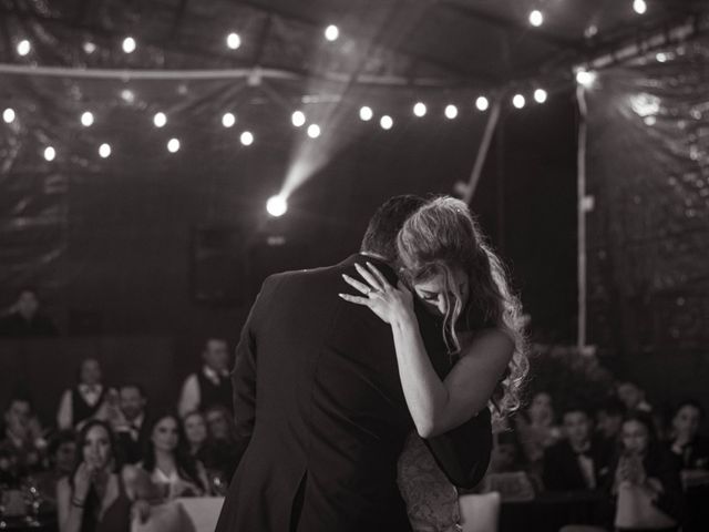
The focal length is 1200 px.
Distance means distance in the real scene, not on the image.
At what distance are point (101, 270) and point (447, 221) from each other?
7281mm

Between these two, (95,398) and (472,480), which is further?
(95,398)

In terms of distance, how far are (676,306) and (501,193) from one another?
2102 millimetres

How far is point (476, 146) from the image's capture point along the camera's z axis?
10.0 metres

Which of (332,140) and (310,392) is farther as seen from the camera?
(332,140)

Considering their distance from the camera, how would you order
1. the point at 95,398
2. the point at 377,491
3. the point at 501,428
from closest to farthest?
the point at 377,491, the point at 501,428, the point at 95,398

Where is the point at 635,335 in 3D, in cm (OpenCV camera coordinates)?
(215, 53, 922)

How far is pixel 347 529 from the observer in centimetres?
235

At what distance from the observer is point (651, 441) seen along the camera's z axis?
244 inches

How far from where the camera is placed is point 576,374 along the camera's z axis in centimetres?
848

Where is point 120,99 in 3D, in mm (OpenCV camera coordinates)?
(-1731, -1232, 8898)

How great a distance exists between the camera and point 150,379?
9578mm

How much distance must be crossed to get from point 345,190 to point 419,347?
7.65 meters

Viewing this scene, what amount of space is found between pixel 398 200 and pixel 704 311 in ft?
20.8

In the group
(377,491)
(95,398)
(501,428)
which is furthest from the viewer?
(95,398)

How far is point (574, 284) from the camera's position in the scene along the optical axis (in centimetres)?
1008

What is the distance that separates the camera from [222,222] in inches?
382

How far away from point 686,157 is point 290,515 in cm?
672

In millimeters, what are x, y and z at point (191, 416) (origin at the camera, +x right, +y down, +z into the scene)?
(-923, 848, 6805)

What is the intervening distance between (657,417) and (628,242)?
5.80 feet

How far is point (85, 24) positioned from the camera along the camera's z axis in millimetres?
9109

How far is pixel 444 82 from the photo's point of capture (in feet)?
31.2

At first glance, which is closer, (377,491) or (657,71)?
(377,491)
